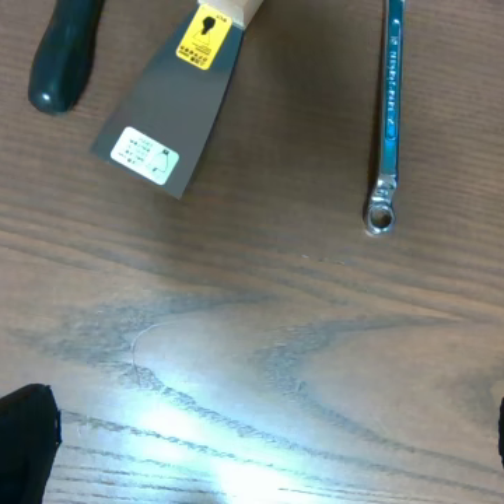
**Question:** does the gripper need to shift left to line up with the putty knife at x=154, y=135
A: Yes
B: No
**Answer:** A: Yes

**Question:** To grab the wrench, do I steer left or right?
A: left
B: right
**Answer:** B: right

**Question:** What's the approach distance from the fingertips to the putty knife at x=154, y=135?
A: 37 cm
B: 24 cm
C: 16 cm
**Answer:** C: 16 cm

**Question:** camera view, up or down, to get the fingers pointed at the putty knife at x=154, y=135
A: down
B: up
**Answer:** B: up

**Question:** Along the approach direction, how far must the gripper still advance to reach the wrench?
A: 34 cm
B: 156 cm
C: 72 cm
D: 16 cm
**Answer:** D: 16 cm

